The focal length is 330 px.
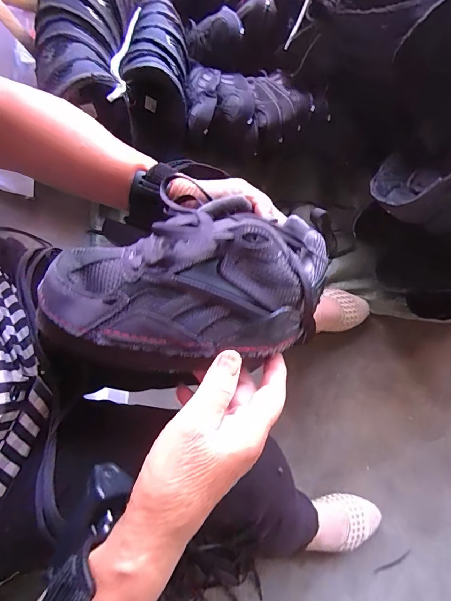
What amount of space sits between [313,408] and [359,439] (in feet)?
0.348

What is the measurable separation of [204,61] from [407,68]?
47.2cm

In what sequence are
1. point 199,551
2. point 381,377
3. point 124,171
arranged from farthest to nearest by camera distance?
point 381,377 → point 199,551 → point 124,171

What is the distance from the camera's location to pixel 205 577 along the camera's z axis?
621 mm

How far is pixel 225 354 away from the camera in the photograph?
22.5 cm

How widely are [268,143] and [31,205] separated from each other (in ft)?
1.901

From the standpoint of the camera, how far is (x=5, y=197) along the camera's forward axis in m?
0.801

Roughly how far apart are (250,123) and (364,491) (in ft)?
2.504

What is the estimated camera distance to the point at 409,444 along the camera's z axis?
2.208ft

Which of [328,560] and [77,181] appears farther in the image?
[328,560]

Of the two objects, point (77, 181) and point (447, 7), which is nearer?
point (77, 181)

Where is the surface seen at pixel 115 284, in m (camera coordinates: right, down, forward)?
(-0.084, -0.012, 0.256)

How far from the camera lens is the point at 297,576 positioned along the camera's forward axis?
62.6 cm

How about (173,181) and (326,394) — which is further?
(326,394)

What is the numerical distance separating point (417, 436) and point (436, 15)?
696mm

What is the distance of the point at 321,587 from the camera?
2.005 ft

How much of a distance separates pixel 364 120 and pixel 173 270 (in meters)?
0.576

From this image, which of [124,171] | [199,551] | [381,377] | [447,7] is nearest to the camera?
[124,171]

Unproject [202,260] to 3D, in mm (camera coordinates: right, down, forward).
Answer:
(-16, -29, 240)

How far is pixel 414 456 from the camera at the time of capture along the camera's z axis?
0.665 m

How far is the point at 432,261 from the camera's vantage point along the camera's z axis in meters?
0.623

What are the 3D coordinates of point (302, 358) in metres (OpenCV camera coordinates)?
(0.165, 0.125, 0.721)

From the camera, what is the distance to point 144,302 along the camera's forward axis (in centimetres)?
24.7
